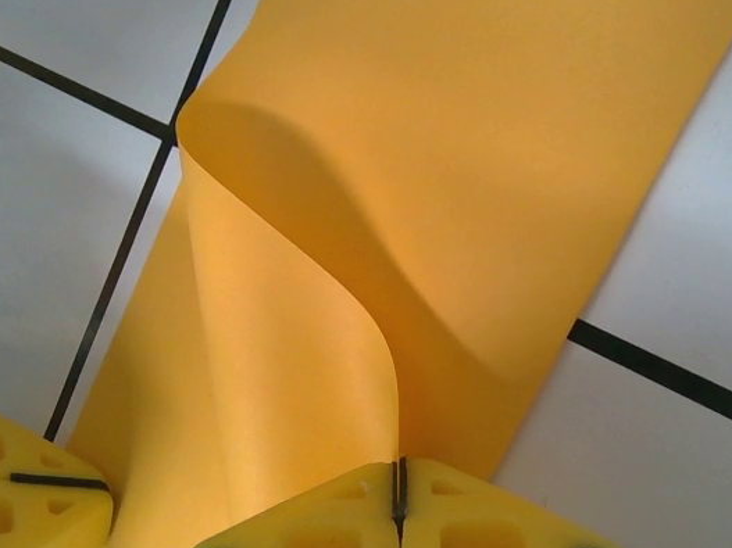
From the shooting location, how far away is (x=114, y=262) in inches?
5.55

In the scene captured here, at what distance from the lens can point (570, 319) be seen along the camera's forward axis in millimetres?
93

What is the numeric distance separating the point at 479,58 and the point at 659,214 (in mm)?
44

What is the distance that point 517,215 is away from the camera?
0.10 m

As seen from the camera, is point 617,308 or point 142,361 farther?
point 142,361

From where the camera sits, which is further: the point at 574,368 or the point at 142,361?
the point at 142,361

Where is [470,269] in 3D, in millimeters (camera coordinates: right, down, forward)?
(19, -1, 101)

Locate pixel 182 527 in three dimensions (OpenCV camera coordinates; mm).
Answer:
(-42, 58, 124)

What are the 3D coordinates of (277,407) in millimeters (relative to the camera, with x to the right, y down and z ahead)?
(-17, 26, 108)

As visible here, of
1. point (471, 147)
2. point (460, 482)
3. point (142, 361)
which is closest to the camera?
point (460, 482)

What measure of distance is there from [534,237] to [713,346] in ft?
0.11

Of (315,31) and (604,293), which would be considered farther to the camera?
(315,31)

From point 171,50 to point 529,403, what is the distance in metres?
0.12

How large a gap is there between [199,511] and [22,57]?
5.47 inches

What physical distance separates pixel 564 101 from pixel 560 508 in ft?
0.23

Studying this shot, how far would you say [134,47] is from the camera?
145 mm

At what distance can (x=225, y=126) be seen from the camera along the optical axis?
0.13m

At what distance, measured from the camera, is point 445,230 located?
0.10 m

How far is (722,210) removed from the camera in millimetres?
84

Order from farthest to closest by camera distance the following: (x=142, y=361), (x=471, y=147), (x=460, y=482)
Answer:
1. (x=142, y=361)
2. (x=471, y=147)
3. (x=460, y=482)

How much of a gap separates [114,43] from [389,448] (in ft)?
0.41

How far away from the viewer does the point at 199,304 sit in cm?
12.8

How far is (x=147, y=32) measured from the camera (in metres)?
0.14
